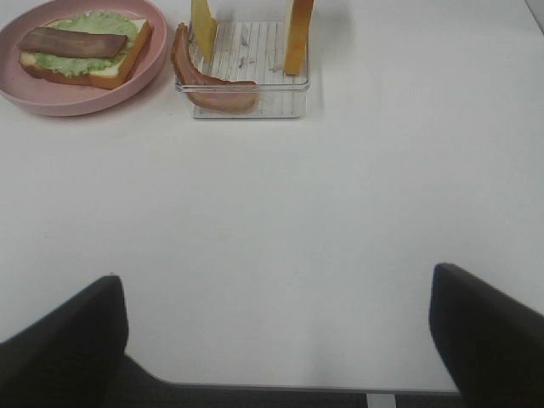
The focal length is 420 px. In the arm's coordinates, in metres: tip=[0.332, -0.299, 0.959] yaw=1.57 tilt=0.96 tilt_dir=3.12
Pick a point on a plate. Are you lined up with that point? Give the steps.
Plate: pixel (40, 97)
Spot straight below the gripper: (259, 405)
Error right in the picture ≈ -0.237 m
Error up in the picture ≈ 0.304 m
Picture right, in the arm's axes = (cos(yaw), sin(yaw)) = (cos(1.57), sin(1.57)) = (0.001, 1.000)
Picture up, in the arm's axes = (-sin(yaw), cos(yaw)) = (-1.000, 0.001)
Move = error right · picture right + error up · picture up = -0.237 · (0.001, 1.000) + 0.304 · (-1.000, 0.001) = (-0.304, -0.237) m
New position = tip + move = (0.332, -0.299) + (-0.304, -0.237) = (0.028, -0.536) m
Distance to move = √((-0.304)² + (-0.237)²) = 0.385 m
Lined up (within 0.02 m)? 0.385 ≥ 0.02, so no
